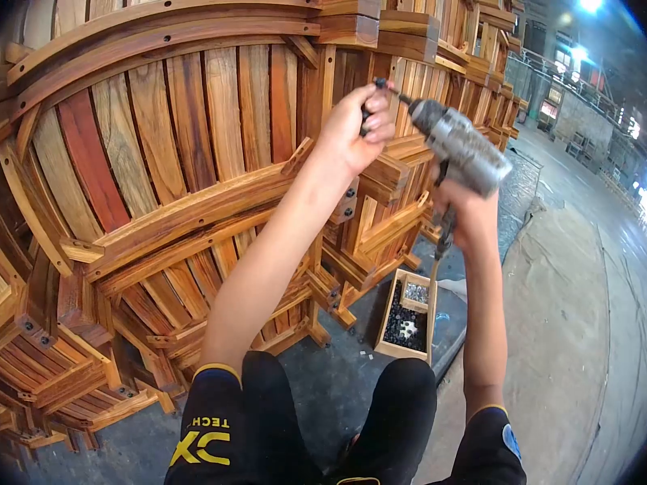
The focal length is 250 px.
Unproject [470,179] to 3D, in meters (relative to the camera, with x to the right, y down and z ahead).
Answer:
(0.148, -0.064, 0.214)

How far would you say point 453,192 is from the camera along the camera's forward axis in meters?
0.234

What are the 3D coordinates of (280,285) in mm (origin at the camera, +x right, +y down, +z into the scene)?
(-50, 49, 279)

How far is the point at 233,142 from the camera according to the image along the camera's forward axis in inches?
13.49

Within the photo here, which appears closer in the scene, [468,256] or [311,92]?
[468,256]

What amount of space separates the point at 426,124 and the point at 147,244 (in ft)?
1.248

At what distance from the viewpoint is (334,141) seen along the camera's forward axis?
23.8cm

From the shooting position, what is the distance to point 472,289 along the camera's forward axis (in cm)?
27.8

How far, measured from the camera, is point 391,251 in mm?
1066

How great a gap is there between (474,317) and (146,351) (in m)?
0.607

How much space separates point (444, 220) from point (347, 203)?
0.586ft

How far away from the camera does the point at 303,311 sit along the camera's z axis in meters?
0.814

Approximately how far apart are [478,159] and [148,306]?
22.78 inches

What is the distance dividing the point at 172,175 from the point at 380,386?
0.513 m

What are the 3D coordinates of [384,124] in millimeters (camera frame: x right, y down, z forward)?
(69, -132, 250)

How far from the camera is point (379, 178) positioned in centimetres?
48.7

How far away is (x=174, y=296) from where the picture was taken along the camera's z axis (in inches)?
17.03

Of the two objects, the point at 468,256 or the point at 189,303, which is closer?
the point at 468,256

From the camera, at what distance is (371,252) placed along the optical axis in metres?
0.794

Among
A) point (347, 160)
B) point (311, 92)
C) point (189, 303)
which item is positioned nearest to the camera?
point (347, 160)

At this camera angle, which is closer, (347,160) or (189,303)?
(347,160)

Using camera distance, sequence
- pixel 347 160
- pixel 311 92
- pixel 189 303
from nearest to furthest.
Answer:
pixel 347 160
pixel 311 92
pixel 189 303

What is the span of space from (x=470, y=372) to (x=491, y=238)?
0.696ft
